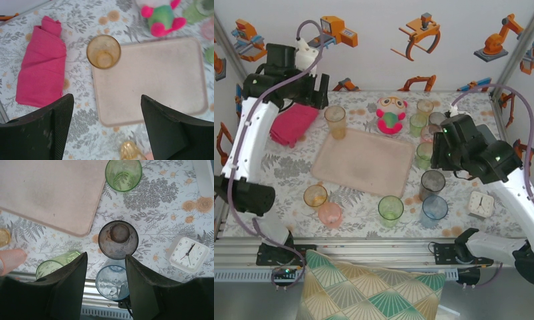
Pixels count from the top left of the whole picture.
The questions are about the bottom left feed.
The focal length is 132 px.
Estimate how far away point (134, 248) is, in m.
0.27
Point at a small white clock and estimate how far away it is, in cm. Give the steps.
Position in the image: (189, 255)
Opposite edges: (180, 269), (194, 240)
Size in pixels = sqrt((194 - 180)^2 + (269 - 240)^2) = 32 px
True size ≈ 8.8 cm
Depth = focal length * true size / size in pixels = 132 * 8.8 / 32 = 36.3 cm
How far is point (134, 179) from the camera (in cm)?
36.8
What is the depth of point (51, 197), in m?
0.41
